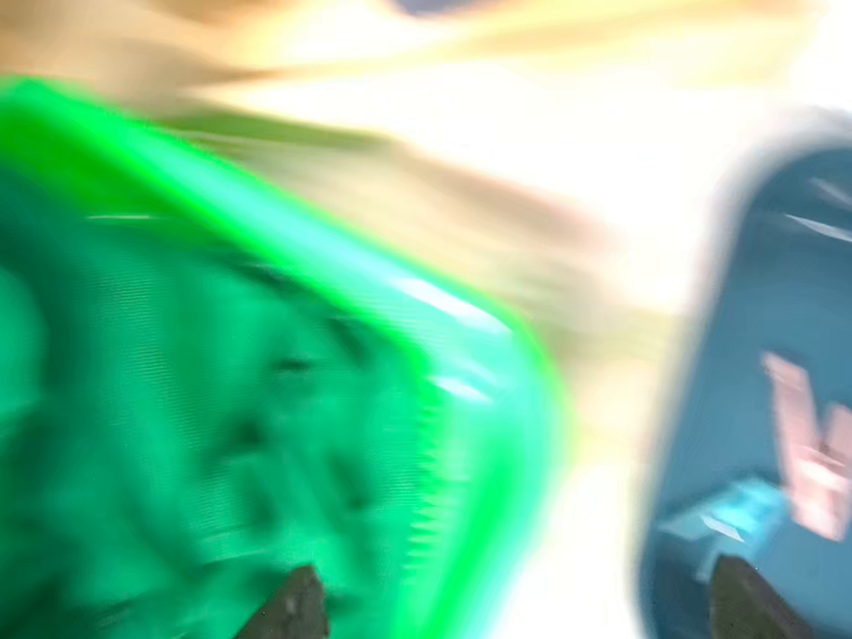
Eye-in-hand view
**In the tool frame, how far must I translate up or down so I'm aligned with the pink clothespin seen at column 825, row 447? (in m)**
down: 0.12

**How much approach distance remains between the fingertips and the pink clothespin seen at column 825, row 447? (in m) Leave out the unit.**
0.16

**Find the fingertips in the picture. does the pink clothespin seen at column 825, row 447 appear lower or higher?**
higher

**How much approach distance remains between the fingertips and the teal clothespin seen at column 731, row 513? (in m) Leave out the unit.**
0.14

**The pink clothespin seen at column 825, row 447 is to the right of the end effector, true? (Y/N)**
Y

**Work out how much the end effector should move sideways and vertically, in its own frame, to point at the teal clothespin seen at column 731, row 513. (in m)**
right: 0.11, then down: 0.14

